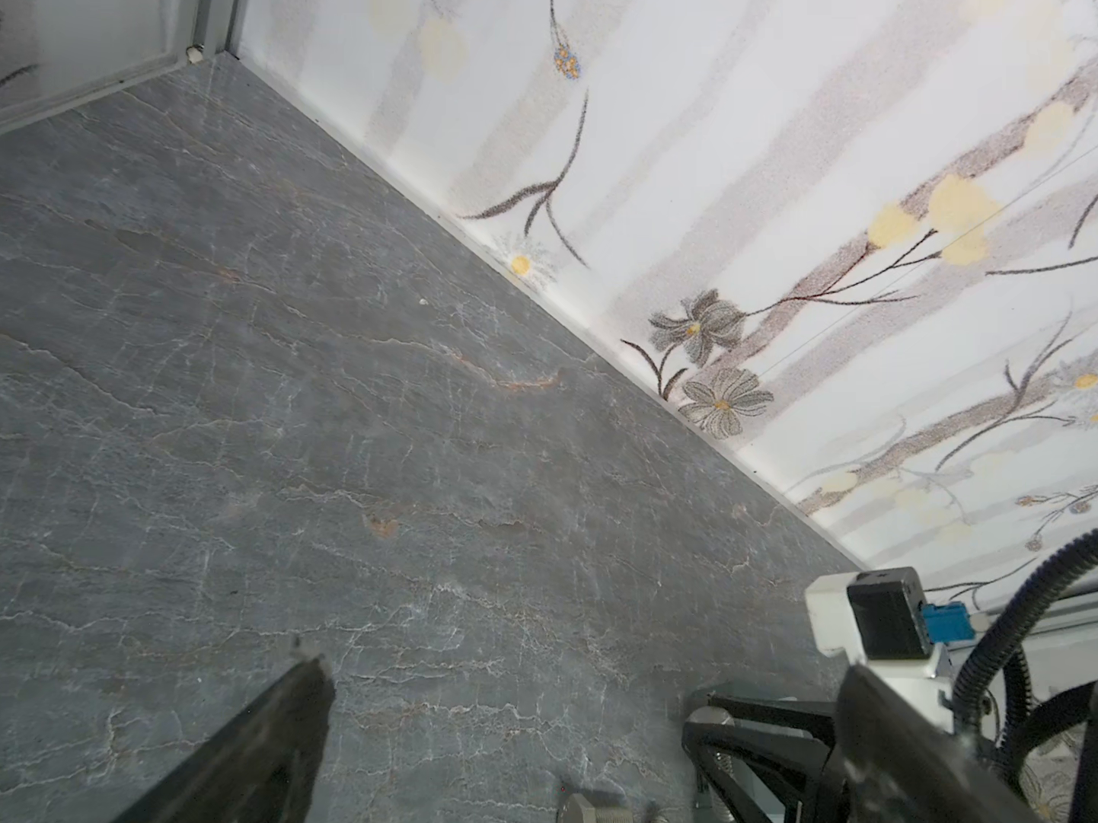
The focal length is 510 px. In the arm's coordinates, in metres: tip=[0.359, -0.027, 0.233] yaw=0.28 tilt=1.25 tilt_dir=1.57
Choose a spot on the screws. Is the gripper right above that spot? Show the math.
Screws: pixel (596, 821)
Spot straight below the gripper: (262, 772)
Gap right in the picture: about 0.190 m
Gap up in the picture: about -0.014 m
Picture right, in the arm's axes = (cos(yaw), sin(yaw)) = (cos(0.28), sin(0.28)) = (0.961, 0.276)
Picture up, in the arm's axes = (-sin(yaw), cos(yaw)) = (-0.276, 0.961)
Move = gap right * picture right + gap up * picture up = 0.190 * (0.961, 0.276) + (-0.014) * (-0.276, 0.961) = (0.186, 0.039) m
New position = tip + move = (0.359, -0.027) + (0.186, 0.039) = (0.545, 0.012) m
Length of the move = sqrt(0.186^2 + 0.039^2) = 0.190 m
Lined up (within 0.02 m)? 0.190 >= 0.02, so no
